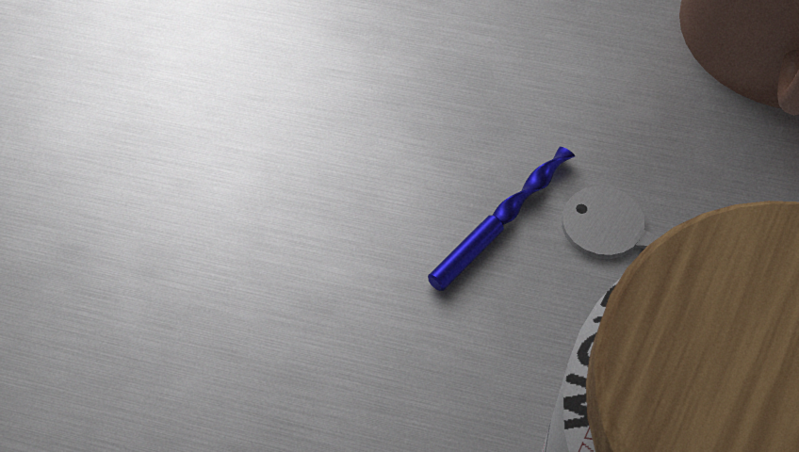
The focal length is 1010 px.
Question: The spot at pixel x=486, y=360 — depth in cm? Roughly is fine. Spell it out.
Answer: thirty-two centimetres

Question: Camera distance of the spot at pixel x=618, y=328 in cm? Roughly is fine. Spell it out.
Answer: nineteen centimetres

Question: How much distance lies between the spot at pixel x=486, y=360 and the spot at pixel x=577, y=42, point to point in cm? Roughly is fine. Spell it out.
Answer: fourteen centimetres

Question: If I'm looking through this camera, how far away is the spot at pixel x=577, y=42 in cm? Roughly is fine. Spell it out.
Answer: thirty-nine centimetres

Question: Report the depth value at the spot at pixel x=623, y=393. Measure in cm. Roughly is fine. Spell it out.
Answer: eighteen centimetres

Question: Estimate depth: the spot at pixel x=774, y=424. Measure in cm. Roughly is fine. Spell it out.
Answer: eighteen centimetres

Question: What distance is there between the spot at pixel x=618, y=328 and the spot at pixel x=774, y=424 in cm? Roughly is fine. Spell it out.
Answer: three centimetres

